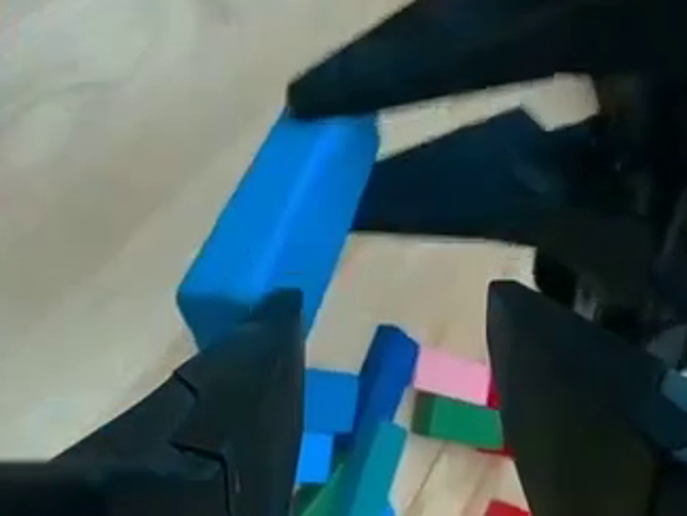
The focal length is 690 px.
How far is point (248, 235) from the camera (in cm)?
12.0
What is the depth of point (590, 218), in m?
0.156
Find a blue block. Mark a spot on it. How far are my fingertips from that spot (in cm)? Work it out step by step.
Where the fingertips would meet: at (386, 324), depth ~ 11.0 cm
Blue block: at (282, 229), depth ~ 12.0 cm
Ahead = object depth - fingertip depth = 12.0 - 11.0 = 1.0 cm
Right of the fingertips ~ -1.7 cm
Down from the fingertips ~ -1.5 cm
Total distance = sqrt(ahead**2 + right**2 + down**2) = sqrt(1.0**2 + (-1.7)**2 + (-1.5)**2) = 2.5 cm
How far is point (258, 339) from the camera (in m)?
0.083
